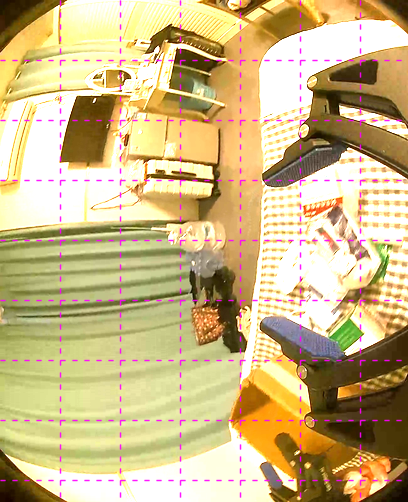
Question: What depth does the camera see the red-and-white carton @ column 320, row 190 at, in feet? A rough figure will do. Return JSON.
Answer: {"value_ft": 1}

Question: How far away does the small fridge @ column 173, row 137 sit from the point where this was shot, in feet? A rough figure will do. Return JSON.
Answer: {"value_ft": 4}

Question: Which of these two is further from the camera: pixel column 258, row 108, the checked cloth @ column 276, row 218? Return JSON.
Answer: {"value": "pixel column 258, row 108"}

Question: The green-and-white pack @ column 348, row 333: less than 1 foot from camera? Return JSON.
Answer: {"value": true}

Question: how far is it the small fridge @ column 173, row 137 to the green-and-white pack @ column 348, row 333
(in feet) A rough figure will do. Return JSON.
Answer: {"value_ft": 5}

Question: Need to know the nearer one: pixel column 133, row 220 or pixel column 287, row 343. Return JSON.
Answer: {"value": "pixel column 287, row 343"}

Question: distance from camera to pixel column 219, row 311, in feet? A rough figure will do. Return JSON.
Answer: {"value_ft": 5}

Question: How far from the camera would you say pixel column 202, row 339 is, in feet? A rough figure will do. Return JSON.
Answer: {"value_ft": 5}

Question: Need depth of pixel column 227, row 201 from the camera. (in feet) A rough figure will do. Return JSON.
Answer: {"value_ft": 5}

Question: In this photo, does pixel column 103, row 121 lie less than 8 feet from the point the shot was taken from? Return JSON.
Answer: {"value": true}

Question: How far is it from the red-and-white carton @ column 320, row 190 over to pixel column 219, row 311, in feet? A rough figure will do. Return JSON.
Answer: {"value_ft": 4}

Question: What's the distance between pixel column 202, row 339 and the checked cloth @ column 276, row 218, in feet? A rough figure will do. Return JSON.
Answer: {"value_ft": 5}

